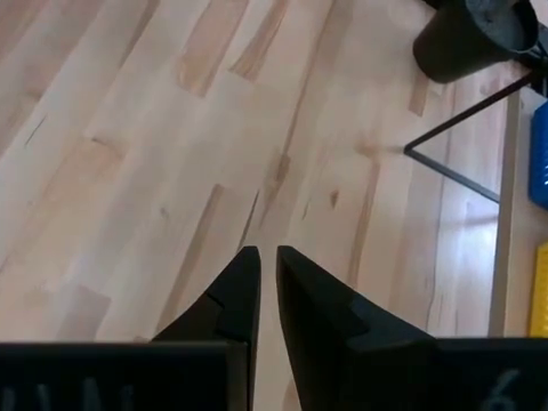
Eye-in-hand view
Question: What's the straight distance from the spot at pixel 283,142 over to the spot at pixel 442,172? Give it in inches.
Answer: approx. 8.6 in

Question: From where this photo was taken, how far away is the spot at pixel 442,172? Give it in inches.
Answer: approx. 19.4 in

Question: The spot at pixel 88,35 is less than 20 in from camera, true?
Answer: yes

Question: How much distance separates the camera from the spot at pixel 283,142? Give it in inches.
Answer: approx. 16.2 in

Question: Is the spot at pixel 405,274 in front of the spot at pixel 215,222, as seen from the camera?
Answer: no

Question: In three-dimensional space, how far apart are the spot at pixel 180,182 and the spot at pixel 457,89? Give it in inches.
Answer: approx. 16.8 in

Question: Of the spot at pixel 180,182 and the spot at pixel 457,89, is the latter farther from the camera?
Answer: yes

Question: How distant is the spot at pixel 215,222 from the spot at pixel 88,35? Give it in inches.
Answer: approx. 8.8 in

